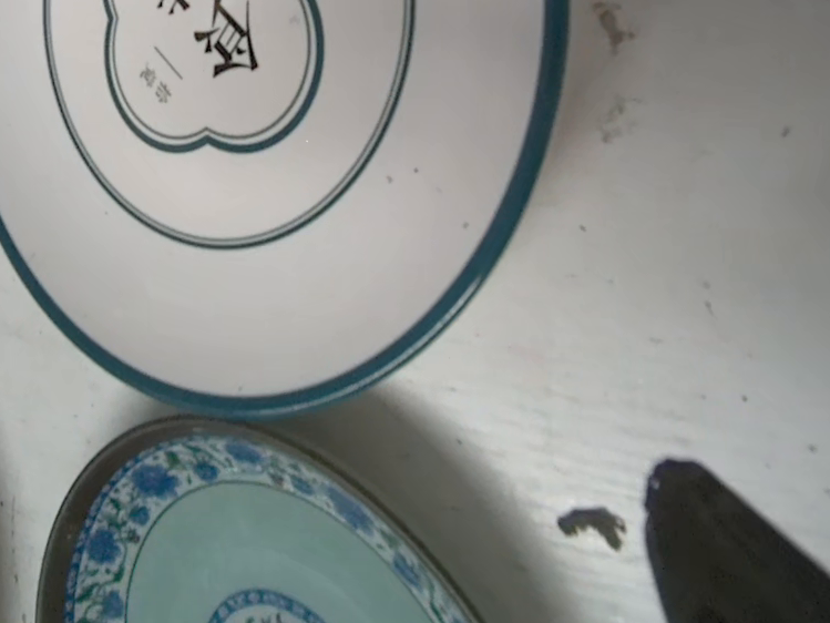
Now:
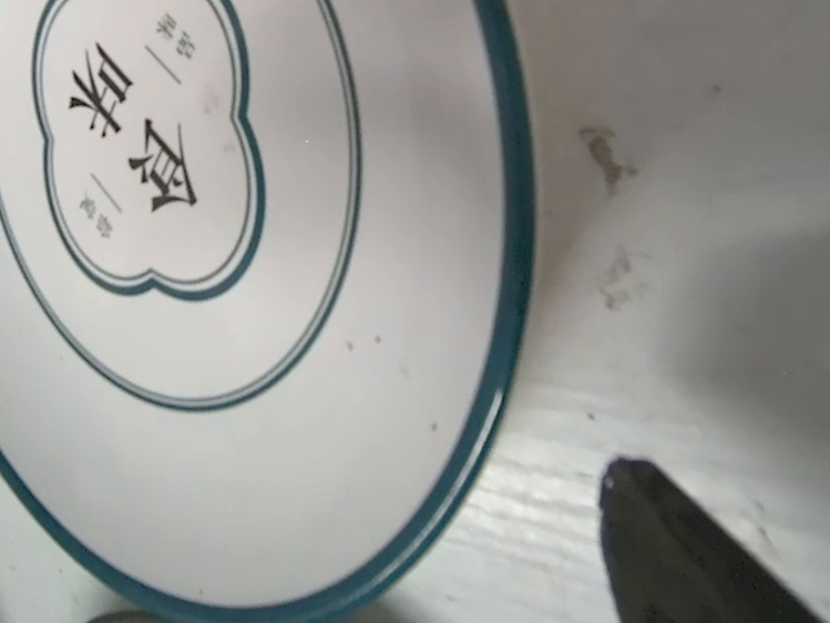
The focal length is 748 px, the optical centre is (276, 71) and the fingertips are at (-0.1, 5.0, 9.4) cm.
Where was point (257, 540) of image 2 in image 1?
[289, 344]
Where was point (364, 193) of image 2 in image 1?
[413, 56]
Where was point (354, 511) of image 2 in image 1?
[382, 308]
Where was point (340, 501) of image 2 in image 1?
[370, 303]
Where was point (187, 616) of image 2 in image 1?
[223, 410]
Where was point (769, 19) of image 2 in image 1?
out of view
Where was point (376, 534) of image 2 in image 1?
[404, 320]
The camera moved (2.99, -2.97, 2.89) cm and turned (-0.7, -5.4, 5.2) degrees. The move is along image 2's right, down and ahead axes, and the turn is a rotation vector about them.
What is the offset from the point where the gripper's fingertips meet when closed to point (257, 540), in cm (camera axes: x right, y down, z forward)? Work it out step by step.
Same point in image 1: (289, 344)
Lens distortion: small
Without the rotation = (289, 344) rotated by (0.7, 5.4, -5.2) degrees = (384, 330)
Shift in y = 330 − 540 = -210 px
Pixels from centre = 330 − 71 = 259 px
Depth = (focal length × move down − pixels from centre × move ahead) ÷ shift = (748 × (-2.97) − 259 × 2.89) ÷ (-210) = (-2221.56 − 748.51) ÷ (-210) = -2970.07 ÷ (-210) = 14.1 cm
Right of the camera ≈ -0.4 cm
Down from the camera ≈ 8.3 cm
Offset = (right, down, depth) − fingertips = (-0.4, 8.3, 14.1) − (-0.1, 5.0, 9.4) = (-0.3, 3.3, 4.7) cm
If I closed now, would that point be between the fingertips? no
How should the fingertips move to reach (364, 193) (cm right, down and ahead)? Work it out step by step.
Same point in image 1: (413, 56)
Lens distortion: small
Without the rotation = (413, 56) rotated by (0.7, 5.4, -5.2) degrees = (485, 31)
Shift in y = 31 − 193 = -162 px
Pixels from centre = 31 − 71 = -40 px
Depth = (focal length × move down − pixels from centre × move ahead) ÷ shift = (748 × (-2.97) − (-40) × 2.89) ÷ (-162) = (-2221.56 − (-115.6)) ÷ (-162) = -2105.96 ÷ (-162) = 13.0 cm
Right of the camera = (x − centre x) × depth ÷ focal length = (364 − 276) × 13.0 ÷ 748 = 1.5 cm
Down from the camera = (y − centre y) × depth ÷ focal length = (193 − 71) × 13.0 ÷ 748 = 2.1 cm
Offset = (right, down, depth) − fingertips = (1.5, 2.1, 13.0) − (-0.1, 5.0, 9.4) = (1.6, -2.9, 3.6) cm
If I closed now, would that point be between the fingertips? no
